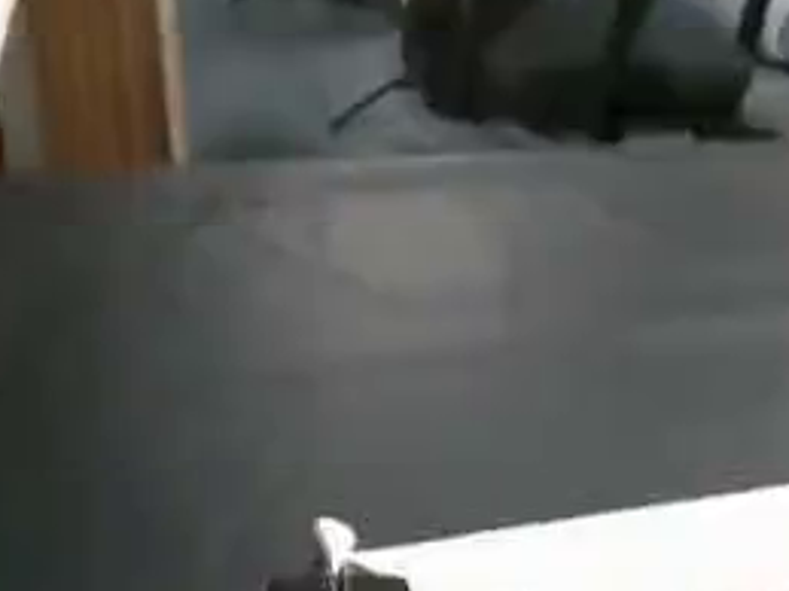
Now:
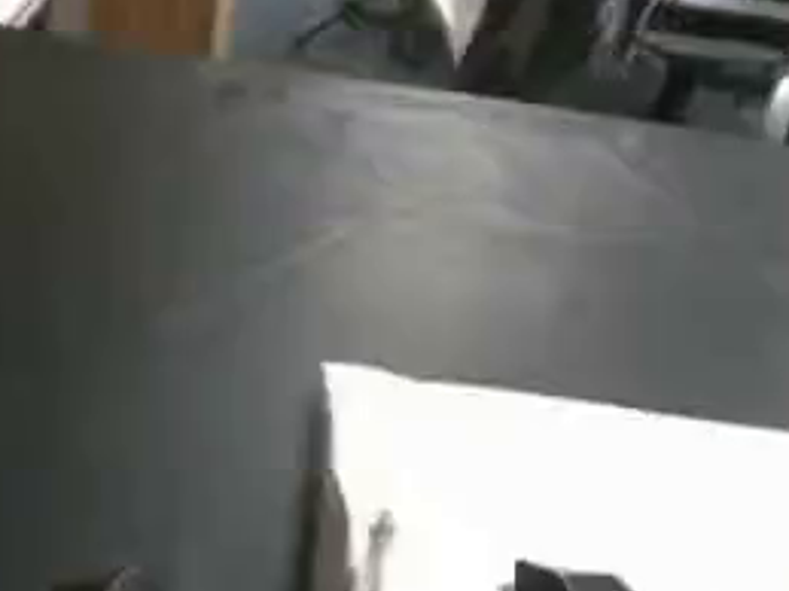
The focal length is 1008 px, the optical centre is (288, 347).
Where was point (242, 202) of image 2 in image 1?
[244, 358]
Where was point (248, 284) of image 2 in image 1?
[270, 468]
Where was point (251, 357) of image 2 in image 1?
[290, 563]
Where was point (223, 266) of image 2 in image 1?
[242, 450]
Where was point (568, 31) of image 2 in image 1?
out of view
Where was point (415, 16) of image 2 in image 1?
out of view
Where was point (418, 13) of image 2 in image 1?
out of view
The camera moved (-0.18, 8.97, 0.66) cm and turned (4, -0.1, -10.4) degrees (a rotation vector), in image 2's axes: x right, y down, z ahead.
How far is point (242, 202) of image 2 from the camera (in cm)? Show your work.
Match in image 1: (244, 358)
Lens distortion: small
Corrected for the turn = (244, 358) rotated by (-4, 0.1, 10.4) degrees = (238, 420)
Shift in y = 420 - 202 = 218 px
Pixels from centre = 420 - 347 = 73 px
Depth = (focal length * move down - pixels from centre * move ahead) / shift = (1008 * 8.97 - 73 * 0.66) / 218 = (9041.76 - 48.18) / 218 = 8993.58 / 218 = 41.3 cm
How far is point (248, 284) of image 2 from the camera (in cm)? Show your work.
Match in image 1: (270, 468)
Lens distortion: small
Corrected for the turn = (270, 468) rotated by (-4, 0.1, 10.4) degrees = (243, 535)
Shift in y = 535 - 284 = 251 px
Pixels from centre = 535 - 347 = 188 px
Depth = (focal length * move down - pixels from centre * move ahead) / shift = (1008 * 8.97 - 188 * 0.66) / 251 = (9041.76 - 124.08) / 251 = 8917.68 / 251 = 35.5 cm
